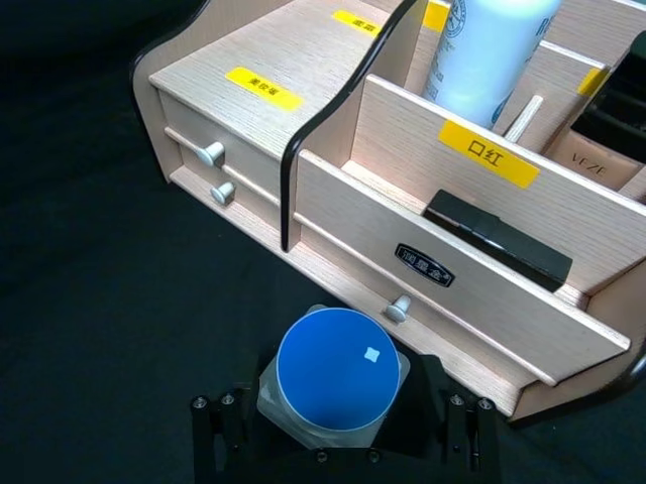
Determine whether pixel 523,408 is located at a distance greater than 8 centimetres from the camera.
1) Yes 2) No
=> 1) Yes
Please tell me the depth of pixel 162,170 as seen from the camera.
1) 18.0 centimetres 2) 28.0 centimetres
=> 2) 28.0 centimetres
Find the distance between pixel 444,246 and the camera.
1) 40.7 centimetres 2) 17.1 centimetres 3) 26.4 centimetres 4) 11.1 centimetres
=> 2) 17.1 centimetres
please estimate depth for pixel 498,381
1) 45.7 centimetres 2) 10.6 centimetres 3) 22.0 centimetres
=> 3) 22.0 centimetres
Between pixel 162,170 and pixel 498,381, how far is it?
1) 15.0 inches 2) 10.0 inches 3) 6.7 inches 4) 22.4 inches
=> 2) 10.0 inches
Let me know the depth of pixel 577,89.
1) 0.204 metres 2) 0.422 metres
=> 1) 0.204 metres
